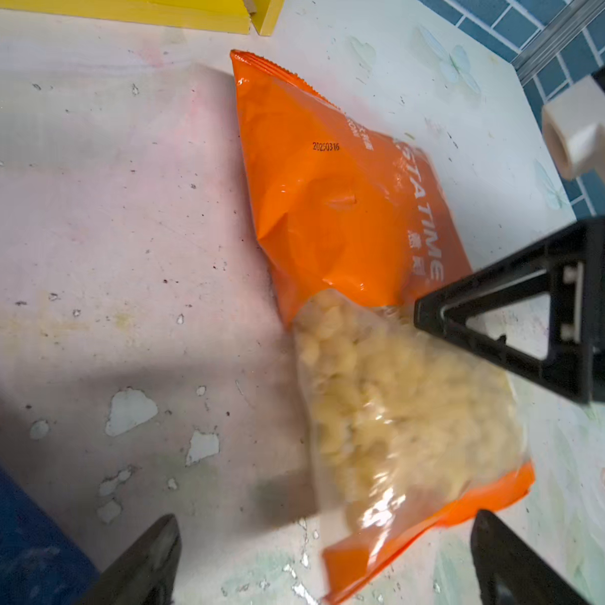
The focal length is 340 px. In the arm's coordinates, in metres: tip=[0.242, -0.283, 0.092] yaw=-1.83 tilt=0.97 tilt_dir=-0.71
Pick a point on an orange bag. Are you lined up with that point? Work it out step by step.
Orange bag: at (354, 225)
Where the gripper would land if lowered straight down: (224, 506)
Gap right in the picture ≈ 0.040 m
Gap up in the picture ≈ 0.127 m
Picture right, in the arm's axes = (cos(yaw), sin(yaw)) = (cos(-1.83), sin(-1.83)) = (-0.256, -0.967)
Picture up, in the arm's axes = (-sin(yaw), cos(yaw)) = (0.967, -0.256)
Move = gap right * picture right + gap up * picture up = 0.040 * (-0.256, -0.967) + 0.127 * (0.967, -0.256) = (0.113, -0.071) m
New position = tip + move = (0.242, -0.283) + (0.113, -0.071) = (0.355, -0.354) m
Distance to move = sqrt(0.113^2 + (-0.071)^2) = 0.133 m
Lined up (within 0.02 m)? 0.133 >= 0.02, so no
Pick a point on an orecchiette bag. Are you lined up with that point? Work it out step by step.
Orecchiette bag: at (418, 435)
Where the gripper would land if lowered straight down: (224, 506)
Gap right in the picture ≈ 0.062 m
Gap up in the picture ≈ 0.027 m
Picture right, in the arm's axes = (cos(yaw), sin(yaw)) = (cos(-1.83), sin(-1.83)) = (-0.256, -0.967)
Picture up, in the arm's axes = (-sin(yaw), cos(yaw)) = (0.967, -0.256)
Move = gap right * picture right + gap up * picture up = 0.062 * (-0.256, -0.967) + 0.027 * (0.967, -0.256) = (0.010, -0.067) m
New position = tip + move = (0.242, -0.283) + (0.010, -0.067) = (0.252, -0.350) m
Distance to move = sqrt(0.010^2 + (-0.067)^2) = 0.068 m
Lined up (within 0.02 m)? 0.068 >= 0.02, so no
